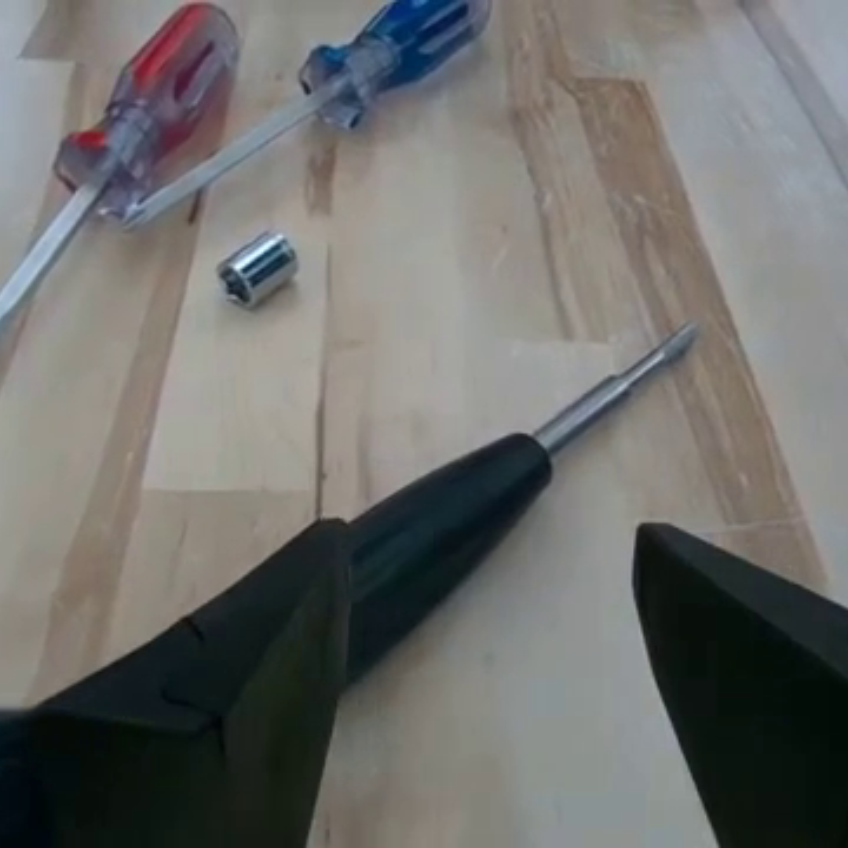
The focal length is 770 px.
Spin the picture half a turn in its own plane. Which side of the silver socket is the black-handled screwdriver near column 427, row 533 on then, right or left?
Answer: left
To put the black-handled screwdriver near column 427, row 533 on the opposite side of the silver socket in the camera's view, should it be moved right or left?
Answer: left
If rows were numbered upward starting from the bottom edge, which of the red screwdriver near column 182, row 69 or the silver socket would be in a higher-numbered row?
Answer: the red screwdriver
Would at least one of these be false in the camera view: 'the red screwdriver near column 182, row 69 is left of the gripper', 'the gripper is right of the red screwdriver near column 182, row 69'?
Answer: no
